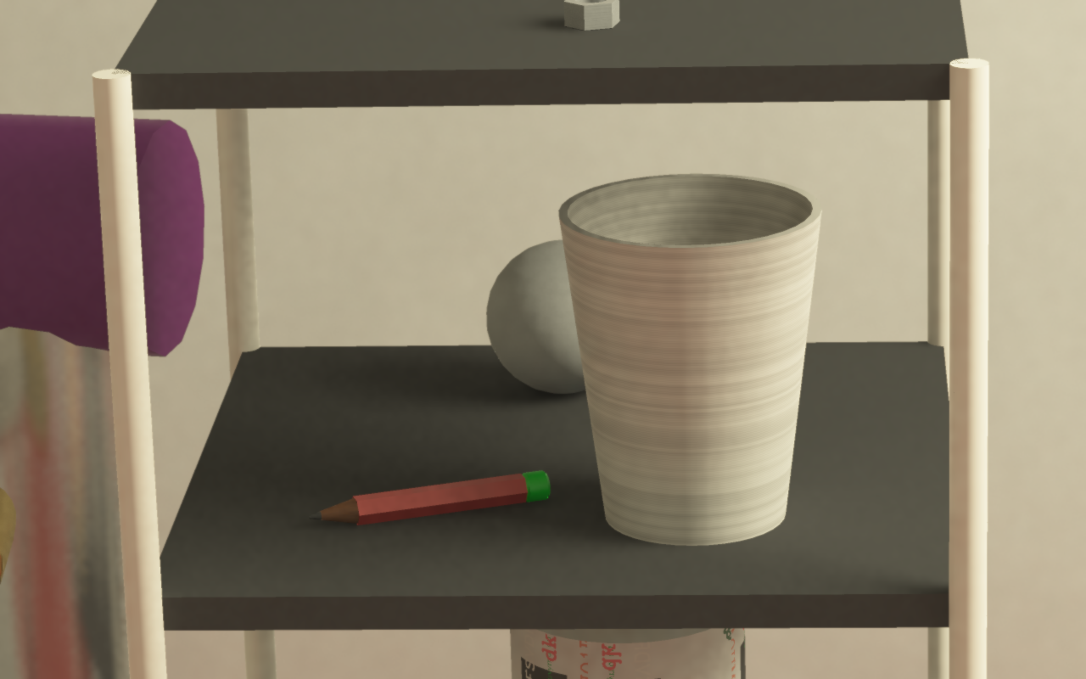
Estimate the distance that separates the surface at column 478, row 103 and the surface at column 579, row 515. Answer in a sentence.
Measured in 3D, the distance from the surface at column 478, row 103 to the surface at column 579, row 515 is 0.18 m.

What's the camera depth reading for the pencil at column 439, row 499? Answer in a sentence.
Along the camera's viewing axis, the pencil at column 439, row 499 is 1.46 m out.

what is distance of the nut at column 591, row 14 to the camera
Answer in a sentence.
Looking through the camera, the nut at column 591, row 14 is about 1.38 m away.

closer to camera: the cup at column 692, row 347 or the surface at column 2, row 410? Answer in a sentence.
Between the cup at column 692, row 347 and the surface at column 2, row 410, the one closer to the camera is the cup at column 692, row 347.

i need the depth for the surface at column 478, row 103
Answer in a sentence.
The distance from the camera to the surface at column 478, row 103 is 1.34 m.

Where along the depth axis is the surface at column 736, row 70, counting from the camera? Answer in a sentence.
The surface at column 736, row 70 has a depth from the camera of 1.33 m.

